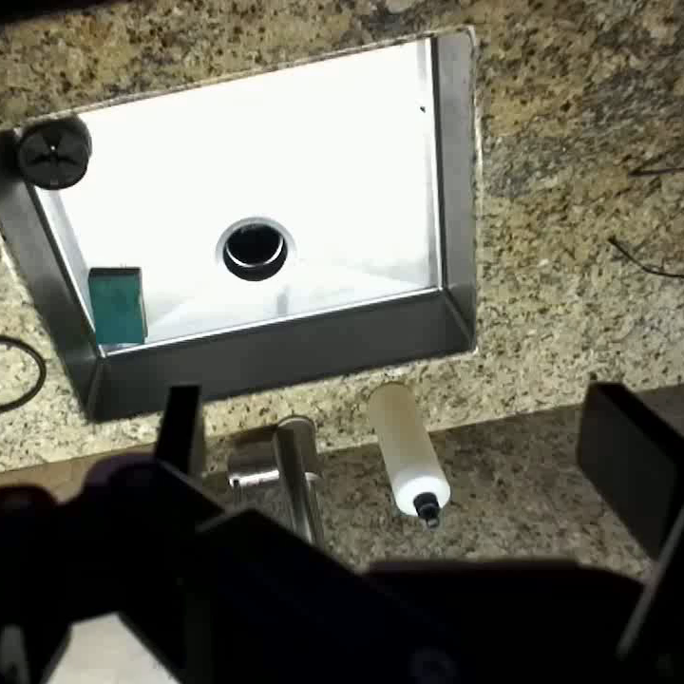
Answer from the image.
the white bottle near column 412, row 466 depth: 83 cm
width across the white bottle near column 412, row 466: 6 cm
